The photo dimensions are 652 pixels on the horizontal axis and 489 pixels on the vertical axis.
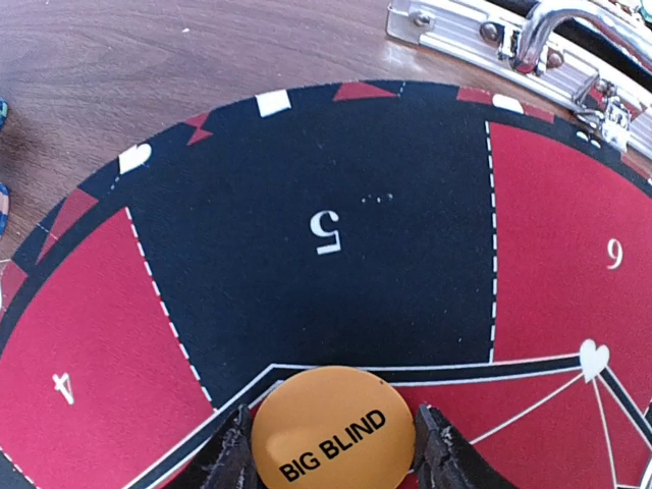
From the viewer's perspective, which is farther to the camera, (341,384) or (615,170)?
(615,170)

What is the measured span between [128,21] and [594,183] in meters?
0.243

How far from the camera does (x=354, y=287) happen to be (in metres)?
0.104

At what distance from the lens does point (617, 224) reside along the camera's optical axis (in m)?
0.110

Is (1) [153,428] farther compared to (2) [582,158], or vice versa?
(2) [582,158]

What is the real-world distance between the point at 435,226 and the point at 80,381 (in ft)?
0.449

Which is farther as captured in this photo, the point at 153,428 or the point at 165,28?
the point at 165,28

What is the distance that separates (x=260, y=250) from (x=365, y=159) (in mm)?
46

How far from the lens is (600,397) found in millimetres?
93

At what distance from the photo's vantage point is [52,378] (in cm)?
9.5

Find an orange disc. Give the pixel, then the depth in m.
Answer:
(333, 433), 0.089 m

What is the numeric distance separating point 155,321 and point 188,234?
31 mm

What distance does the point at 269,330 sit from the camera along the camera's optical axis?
0.332ft

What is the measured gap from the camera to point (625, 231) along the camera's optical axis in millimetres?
109

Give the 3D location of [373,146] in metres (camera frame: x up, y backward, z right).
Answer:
(0.033, -0.116, 0.015)

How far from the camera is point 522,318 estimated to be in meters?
0.102

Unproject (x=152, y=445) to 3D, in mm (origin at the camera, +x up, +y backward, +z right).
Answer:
(-68, -91, -60)

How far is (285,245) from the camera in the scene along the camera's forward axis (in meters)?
0.108
